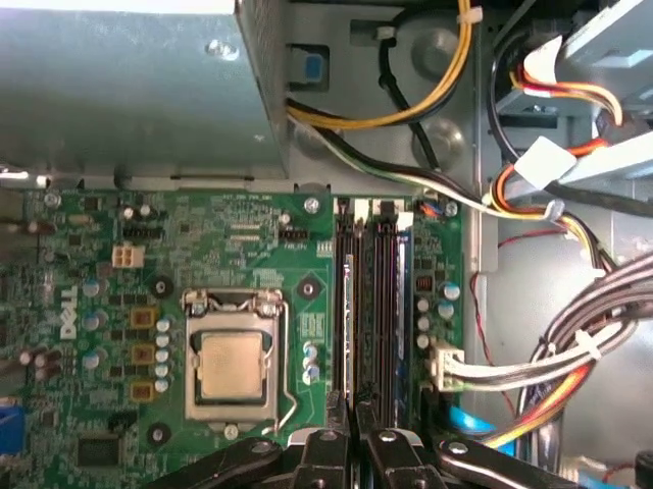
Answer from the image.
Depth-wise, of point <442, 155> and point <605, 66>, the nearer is point <605, 66>.
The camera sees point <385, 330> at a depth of 201 millimetres.
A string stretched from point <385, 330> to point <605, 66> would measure 148 millimetres.
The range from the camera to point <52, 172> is 207 millimetres.
